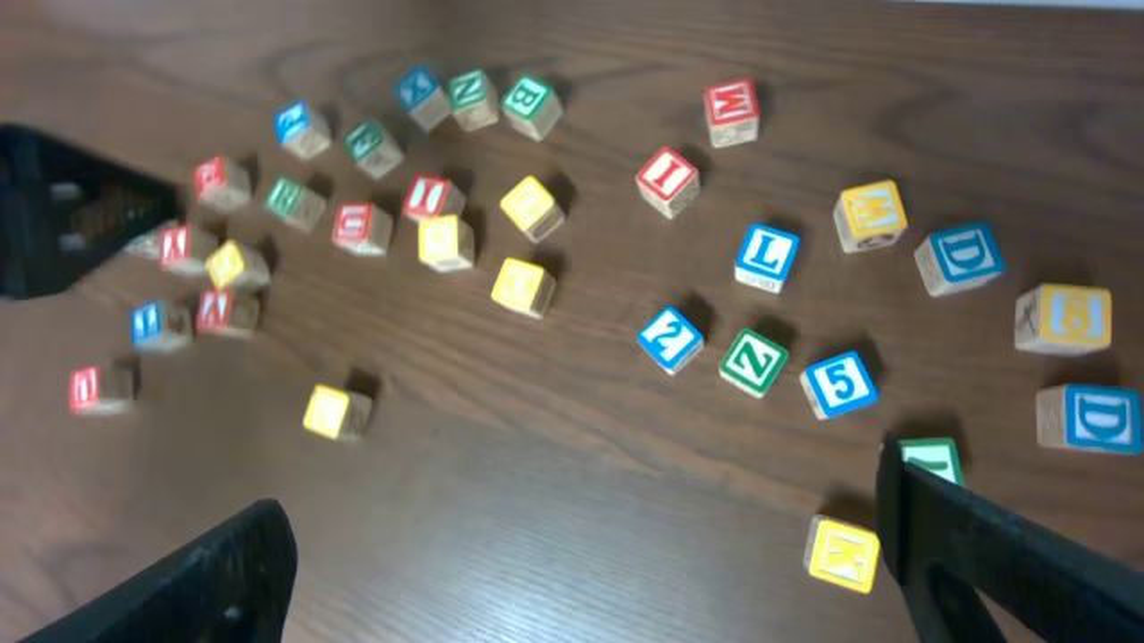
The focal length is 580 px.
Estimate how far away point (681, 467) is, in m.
0.364
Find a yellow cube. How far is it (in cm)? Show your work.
Position in the image: (841, 559)
Opposite edges: (832, 583), (851, 525)
Size in pixels = sqrt((851 - 832)**2 + (583 - 525)**2) = 61 px
Actual size ~ 3.2 cm
Distance = focal length * actual size / size in pixels = 580 * 3.2 / 61 = 30.4 cm
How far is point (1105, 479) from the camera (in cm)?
30.6
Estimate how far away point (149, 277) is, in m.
0.521
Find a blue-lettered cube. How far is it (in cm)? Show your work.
Position in the image: (835, 381)
Opposite edges: (809, 398), (867, 374)
Size in pixels = sqrt((867 - 809)**2 + (398 - 374)**2) = 63 px
Actual size ~ 3.4 cm
Distance = focal length * actual size / size in pixels = 580 * 3.4 / 63 = 31.3 cm
